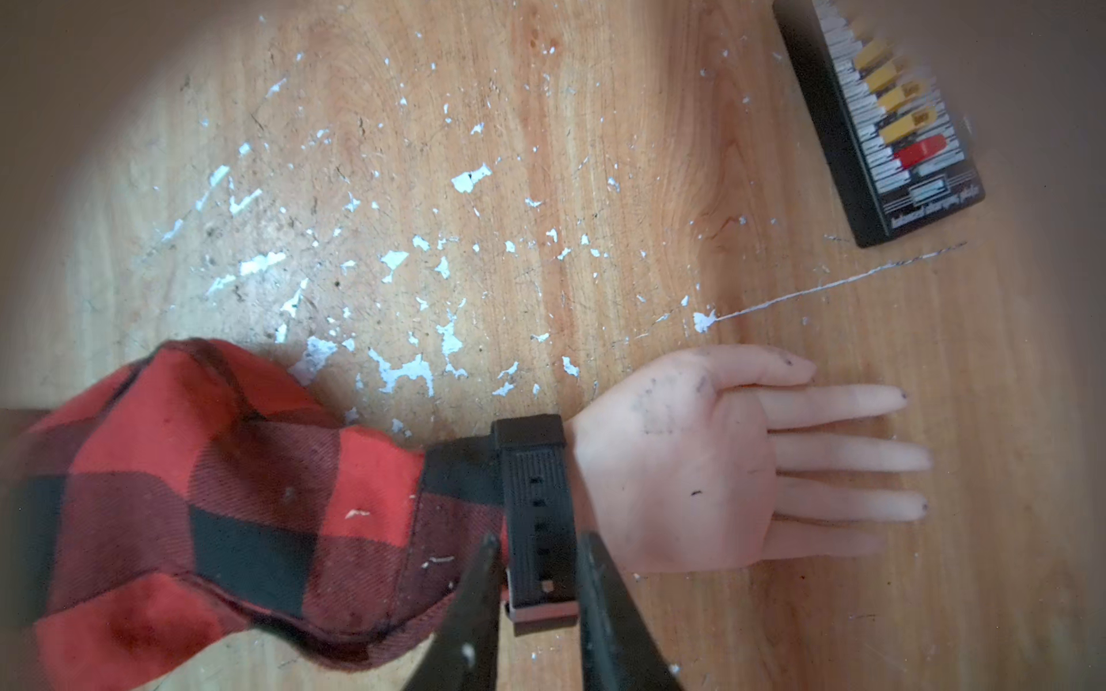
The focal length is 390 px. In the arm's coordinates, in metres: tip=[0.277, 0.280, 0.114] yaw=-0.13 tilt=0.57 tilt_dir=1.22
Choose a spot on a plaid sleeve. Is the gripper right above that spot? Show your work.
Plaid sleeve: pixel (209, 514)
Spot straight below the gripper: (531, 515)
Offset right in the image ≈ -0.097 m
Offset up in the image ≈ 0.002 m
Image right, in the arm's axes = (cos(yaw), sin(yaw)) = (cos(-0.13), sin(-0.13)) = (0.992, -0.130)
Image up, in the arm's axes = (-sin(yaw), cos(yaw)) = (0.130, 0.992)
Move = offset right × image right + offset up × image up = -0.097 × (0.992, -0.130) + 0.002 × (0.130, 0.992) = (-0.096, 0.015) m
Goal = tip + move = (0.277, 0.280) + (-0.096, 0.015) = (0.181, 0.295) m
Distance to move = √((-0.096)² + 0.015²) = 0.097 m
Lined up (within 0.02 m)? 0.097 ≥ 0.02, so no
